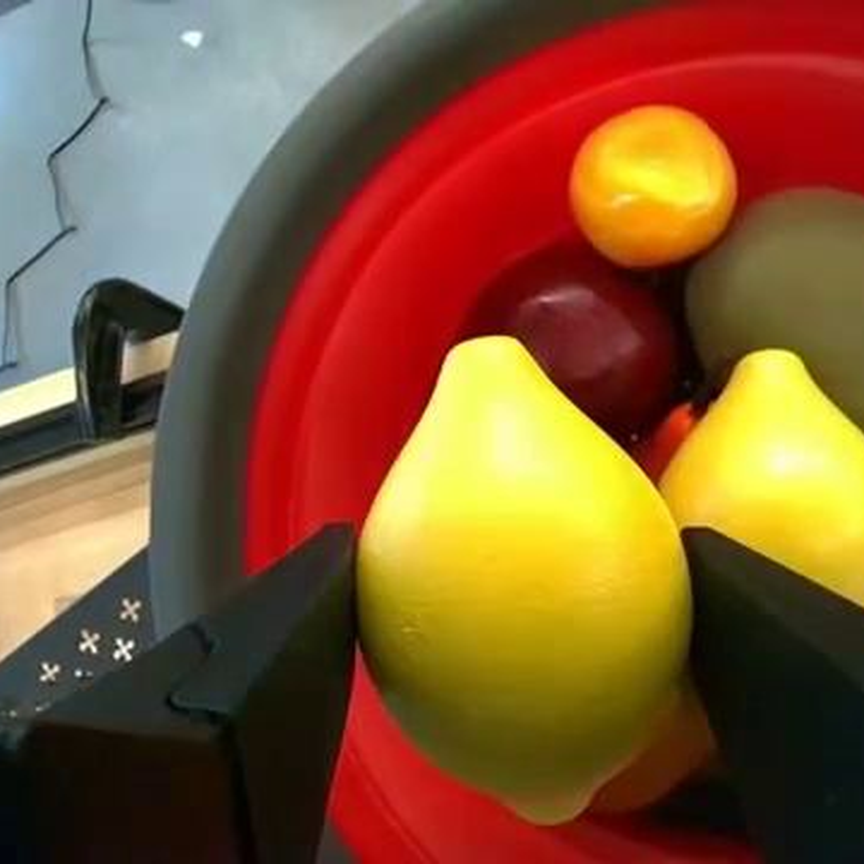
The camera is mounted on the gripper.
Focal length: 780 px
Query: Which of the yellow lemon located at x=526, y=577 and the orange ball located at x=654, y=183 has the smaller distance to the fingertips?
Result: the yellow lemon
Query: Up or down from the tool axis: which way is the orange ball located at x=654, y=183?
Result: up
